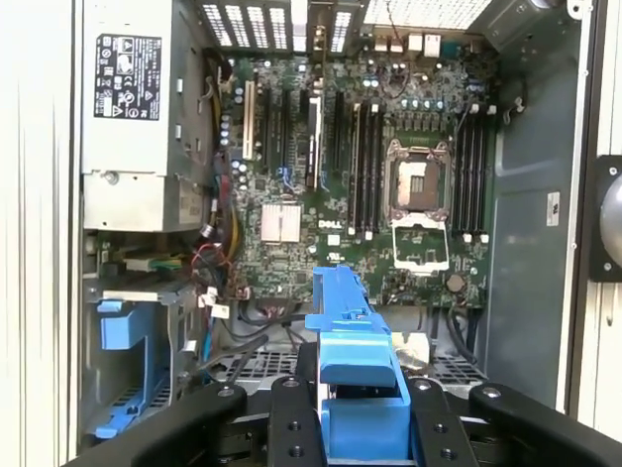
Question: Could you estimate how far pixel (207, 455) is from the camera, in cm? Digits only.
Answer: 10.0

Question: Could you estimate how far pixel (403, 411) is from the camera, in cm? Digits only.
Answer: 9.8

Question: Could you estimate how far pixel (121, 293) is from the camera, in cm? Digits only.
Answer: 31.9

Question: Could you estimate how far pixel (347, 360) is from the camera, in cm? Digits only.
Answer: 10.2

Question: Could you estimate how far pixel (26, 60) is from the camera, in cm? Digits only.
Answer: 30.2

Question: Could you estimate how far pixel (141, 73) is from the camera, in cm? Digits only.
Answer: 30.7

